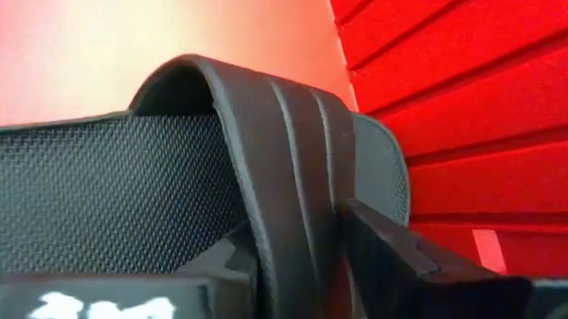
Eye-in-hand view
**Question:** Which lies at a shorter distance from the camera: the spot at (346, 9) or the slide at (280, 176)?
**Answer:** the slide at (280, 176)

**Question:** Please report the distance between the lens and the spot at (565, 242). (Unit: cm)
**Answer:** about 12.2 cm

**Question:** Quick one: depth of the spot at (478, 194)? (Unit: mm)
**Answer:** about 147 mm

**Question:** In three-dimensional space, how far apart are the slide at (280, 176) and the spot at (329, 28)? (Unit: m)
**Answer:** about 0.159 m

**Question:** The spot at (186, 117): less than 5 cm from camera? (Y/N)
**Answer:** N

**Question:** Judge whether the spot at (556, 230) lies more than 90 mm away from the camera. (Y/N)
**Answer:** Y

